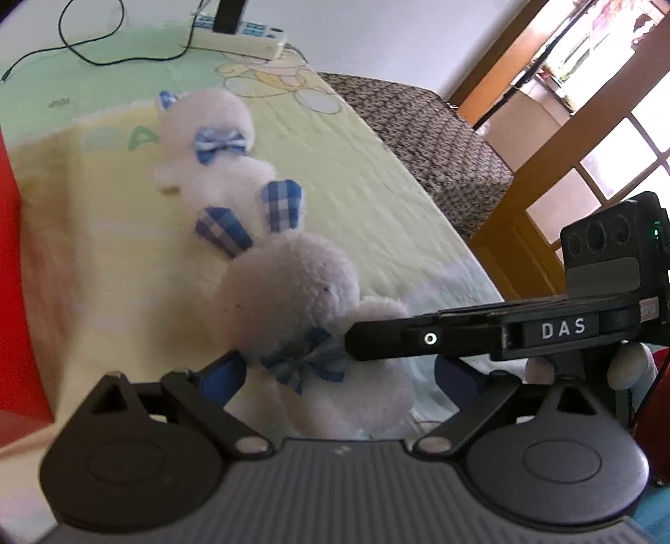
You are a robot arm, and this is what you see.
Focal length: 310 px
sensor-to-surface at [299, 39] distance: 22 in.
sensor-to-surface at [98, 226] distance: 7 in.
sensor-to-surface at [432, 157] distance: 27 in.
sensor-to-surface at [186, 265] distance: 7 in.
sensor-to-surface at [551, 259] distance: 44 in.
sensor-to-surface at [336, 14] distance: 21 in.
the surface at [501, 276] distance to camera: 52 in.
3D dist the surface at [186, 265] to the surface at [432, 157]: 26 in.
